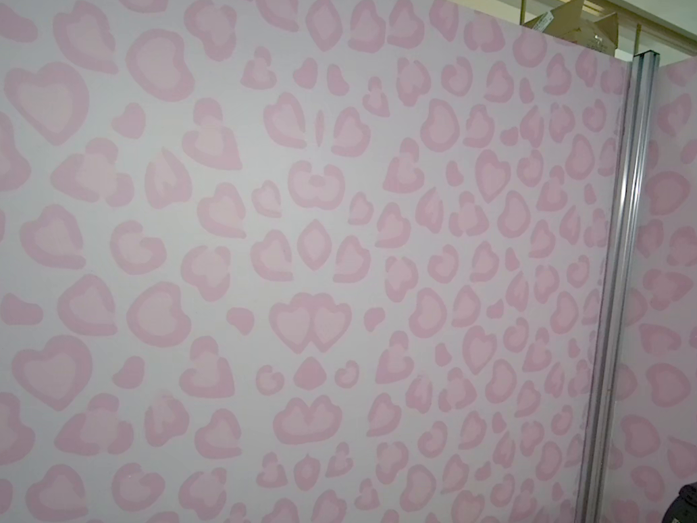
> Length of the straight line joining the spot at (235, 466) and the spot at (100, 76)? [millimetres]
Somewhere around 454 millimetres.
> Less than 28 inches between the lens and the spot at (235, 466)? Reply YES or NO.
YES
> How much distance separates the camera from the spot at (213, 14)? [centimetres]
It's about 55.4 centimetres away.
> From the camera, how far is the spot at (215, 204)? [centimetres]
Roughly 55.8 centimetres from the viewpoint.
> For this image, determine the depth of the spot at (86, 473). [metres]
Depth: 0.488 metres.
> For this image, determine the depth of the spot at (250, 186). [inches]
Approximately 22.8 inches.
